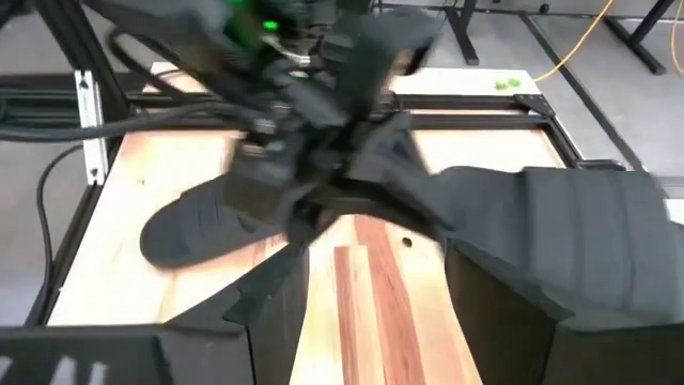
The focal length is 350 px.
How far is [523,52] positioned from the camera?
2.46m

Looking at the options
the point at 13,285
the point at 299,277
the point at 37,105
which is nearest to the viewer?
the point at 299,277

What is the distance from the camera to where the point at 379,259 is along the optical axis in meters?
0.45

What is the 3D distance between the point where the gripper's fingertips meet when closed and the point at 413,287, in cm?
34.4

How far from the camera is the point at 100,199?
0.47m

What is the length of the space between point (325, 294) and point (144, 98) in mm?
435

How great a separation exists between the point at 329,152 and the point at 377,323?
0.28 meters

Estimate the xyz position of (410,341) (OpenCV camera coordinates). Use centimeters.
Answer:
(7.0, 16.8, 39.0)

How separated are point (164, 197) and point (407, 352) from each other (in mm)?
379

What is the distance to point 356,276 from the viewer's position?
0.43 meters

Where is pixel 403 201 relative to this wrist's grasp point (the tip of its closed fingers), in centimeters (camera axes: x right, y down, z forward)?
(2.4, -1.3, 11.3)

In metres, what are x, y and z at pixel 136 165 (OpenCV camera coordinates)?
(-0.315, -0.041, 0.508)

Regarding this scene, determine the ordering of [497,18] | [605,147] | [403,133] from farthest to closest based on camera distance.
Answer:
[497,18]
[605,147]
[403,133]

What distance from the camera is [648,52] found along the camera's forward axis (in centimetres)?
256.5

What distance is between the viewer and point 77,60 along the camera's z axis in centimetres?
44.6

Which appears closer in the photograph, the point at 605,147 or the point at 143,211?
the point at 143,211

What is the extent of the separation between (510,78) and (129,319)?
776 mm

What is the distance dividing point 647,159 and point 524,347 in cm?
247.2

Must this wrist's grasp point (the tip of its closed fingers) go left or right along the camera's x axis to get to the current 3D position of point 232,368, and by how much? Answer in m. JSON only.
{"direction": "left", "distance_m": 0.028}

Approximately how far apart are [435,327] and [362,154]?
29.1 cm

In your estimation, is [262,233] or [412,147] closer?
[412,147]

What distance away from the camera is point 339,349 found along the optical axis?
0.38m

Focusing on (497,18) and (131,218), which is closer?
(131,218)

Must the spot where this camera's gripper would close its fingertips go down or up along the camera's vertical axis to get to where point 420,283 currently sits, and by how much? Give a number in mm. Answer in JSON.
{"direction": "down", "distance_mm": 96}

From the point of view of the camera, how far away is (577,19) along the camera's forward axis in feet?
9.40

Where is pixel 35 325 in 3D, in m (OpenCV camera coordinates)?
(-0.334, 0.141, 0.365)

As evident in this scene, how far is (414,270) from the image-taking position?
0.45 meters
